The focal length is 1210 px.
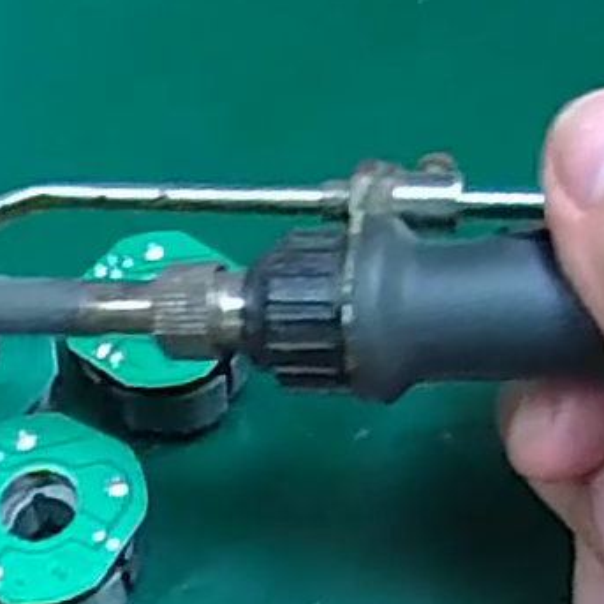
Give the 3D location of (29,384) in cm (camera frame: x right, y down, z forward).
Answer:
(-4.4, 1.3, 19.2)

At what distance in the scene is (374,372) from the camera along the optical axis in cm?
14.1

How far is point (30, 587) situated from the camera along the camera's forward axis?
6.69 inches

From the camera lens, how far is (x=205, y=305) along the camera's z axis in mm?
151

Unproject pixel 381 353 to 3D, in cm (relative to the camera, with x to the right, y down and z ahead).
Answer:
(0.9, 0.6, 14.1)

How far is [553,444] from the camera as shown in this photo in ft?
0.490

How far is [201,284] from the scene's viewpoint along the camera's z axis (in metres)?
0.151

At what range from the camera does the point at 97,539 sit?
175 millimetres

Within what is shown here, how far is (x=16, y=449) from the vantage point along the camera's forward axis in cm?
18.4

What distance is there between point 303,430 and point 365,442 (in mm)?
11

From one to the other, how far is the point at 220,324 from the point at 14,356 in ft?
0.193

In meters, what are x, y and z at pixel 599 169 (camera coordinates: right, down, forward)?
(0.031, -0.014, 0.132)

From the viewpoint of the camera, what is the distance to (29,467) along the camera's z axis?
0.183 m

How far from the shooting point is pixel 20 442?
0.185m

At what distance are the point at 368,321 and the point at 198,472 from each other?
7.6 cm
